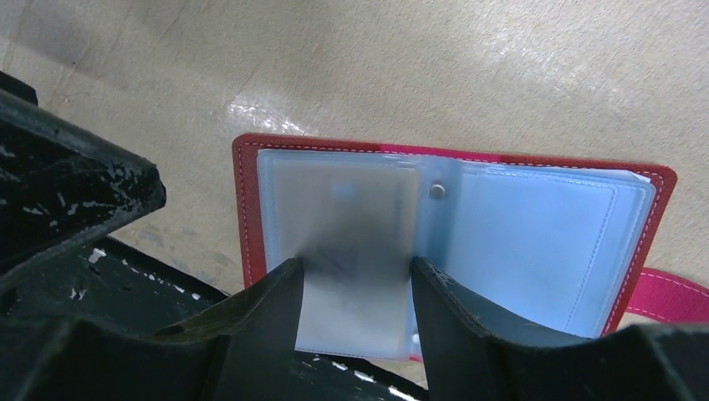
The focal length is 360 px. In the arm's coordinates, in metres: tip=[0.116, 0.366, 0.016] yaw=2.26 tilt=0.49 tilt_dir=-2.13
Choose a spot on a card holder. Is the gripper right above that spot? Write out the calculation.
Card holder: at (544, 241)
Spot straight below the gripper: (357, 267)
Error right in the image ≈ 0.071 m
Error up in the image ≈ 0.015 m
Image right, in the arm's axes = (cos(yaw), sin(yaw)) = (cos(2.26), sin(2.26)) = (-0.636, 0.772)
Image up, in the arm's axes = (-sin(yaw), cos(yaw)) = (-0.772, -0.636)
Move = error right × image right + error up × image up = 0.071 × (-0.636, 0.772) + 0.015 × (-0.772, -0.636) = (-0.057, 0.045) m
Goal = tip + move = (0.116, 0.366) + (-0.057, 0.045) = (0.059, 0.411) m
Distance to move = √((-0.057)² + 0.045²) = 0.073 m
Lined up (within 0.02 m)? 0.073 ≥ 0.02, so no
